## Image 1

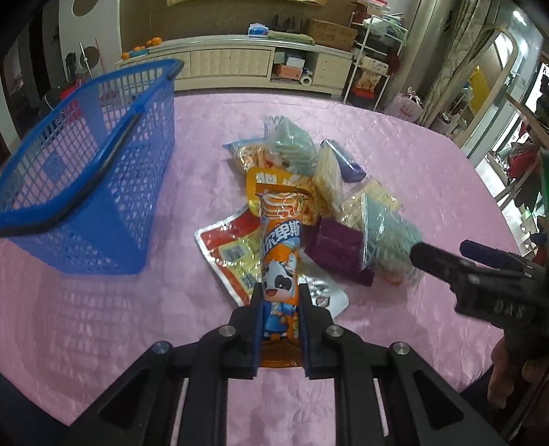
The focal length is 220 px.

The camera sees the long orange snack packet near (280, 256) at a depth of 10.5 cm.
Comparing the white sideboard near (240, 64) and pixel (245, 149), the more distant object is the white sideboard near (240, 64).
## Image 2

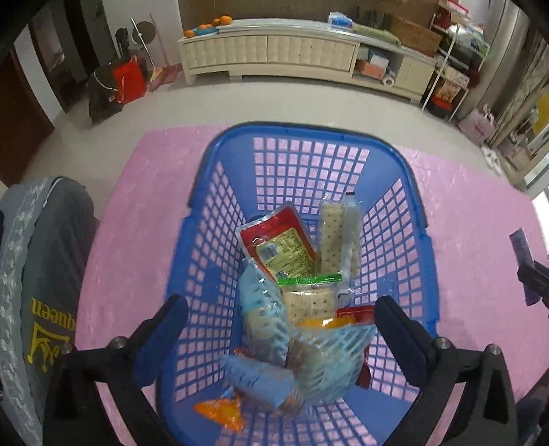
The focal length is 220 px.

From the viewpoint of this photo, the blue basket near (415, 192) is 15.1 cm away.
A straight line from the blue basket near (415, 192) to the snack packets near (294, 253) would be 14.6 cm long.
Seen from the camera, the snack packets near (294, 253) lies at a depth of 24.7 cm.
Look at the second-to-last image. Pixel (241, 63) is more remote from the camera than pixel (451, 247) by 91.1 cm.
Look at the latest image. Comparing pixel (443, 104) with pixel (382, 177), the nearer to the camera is pixel (382, 177).
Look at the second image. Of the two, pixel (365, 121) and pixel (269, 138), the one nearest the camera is pixel (269, 138).
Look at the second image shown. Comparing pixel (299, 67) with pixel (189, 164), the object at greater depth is pixel (299, 67).
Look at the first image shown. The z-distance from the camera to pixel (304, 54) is 122.9 cm.
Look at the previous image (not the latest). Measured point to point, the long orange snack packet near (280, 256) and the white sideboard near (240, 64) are 153.9 cm apart.
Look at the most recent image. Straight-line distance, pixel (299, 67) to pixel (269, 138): 131.9 cm.
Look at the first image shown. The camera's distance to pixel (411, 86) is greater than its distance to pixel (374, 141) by 88.3 cm.
